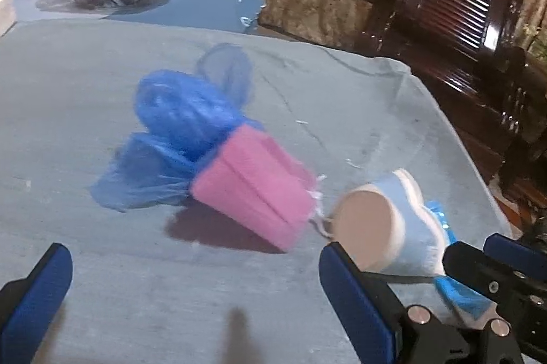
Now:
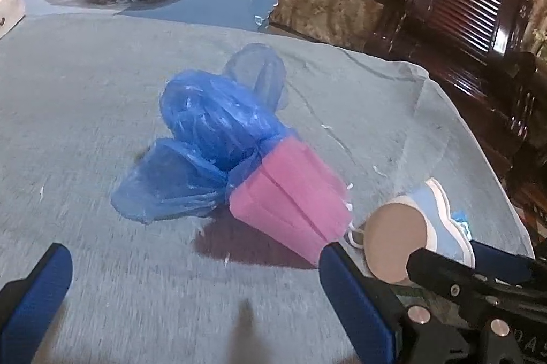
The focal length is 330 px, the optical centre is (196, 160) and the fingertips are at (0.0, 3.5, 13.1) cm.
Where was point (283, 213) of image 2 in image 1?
[244, 199]
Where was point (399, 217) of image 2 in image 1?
[364, 204]
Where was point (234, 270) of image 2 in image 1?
[204, 254]
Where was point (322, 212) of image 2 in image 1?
[283, 198]
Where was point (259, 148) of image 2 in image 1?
[222, 139]
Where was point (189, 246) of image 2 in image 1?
[161, 232]
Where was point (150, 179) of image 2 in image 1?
[126, 171]
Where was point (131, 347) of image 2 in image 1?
[119, 341]
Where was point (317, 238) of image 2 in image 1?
[278, 222]
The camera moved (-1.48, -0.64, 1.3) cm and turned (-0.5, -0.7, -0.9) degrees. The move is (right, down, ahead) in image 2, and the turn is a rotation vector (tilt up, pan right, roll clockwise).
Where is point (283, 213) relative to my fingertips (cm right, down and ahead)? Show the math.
In image 1: (244, 199)
Lens distortion: small
Without the rotation = (244, 199) rotated by (0.5, 0.7, 0.9) degrees = (247, 197)
Shift in x = 247 - 283 = -36 px
Pixels from centre = 247 - 196 = 51 px
Depth = (focal length * move right - pixels from centre * move ahead) / shift = (330 * (-1.48) - 51 * 1.3) / (-36) = (-488.4 - 66.3) / (-36) = -554.7 / (-36) = 15.4 cm
Right of the camera ≈ 4.2 cm
Down from the camera ≈ 2.6 cm
From the fingertips = (right, down, depth) - fingertips = (4.2, 2.6, 15.4) - (0.0, 3.5, 13.1) = (4.2, -0.9, 2.3) cm
Between the fingers? no
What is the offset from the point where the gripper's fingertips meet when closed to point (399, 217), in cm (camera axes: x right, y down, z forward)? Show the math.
In image 1: (364, 204)
Lens distortion: too large to triangulate
Estimated depth ≈ 15.7 cm
Right of the camera ≈ 11.3 cm
Down from the camera ≈ 3.2 cm
From the fingertips = (right, down, depth) - fingertips = (11.3, 3.2, 15.7) - (0.0, 3.5, 13.1) = (11.3, -0.3, 2.6) cm
Between the fingers? no
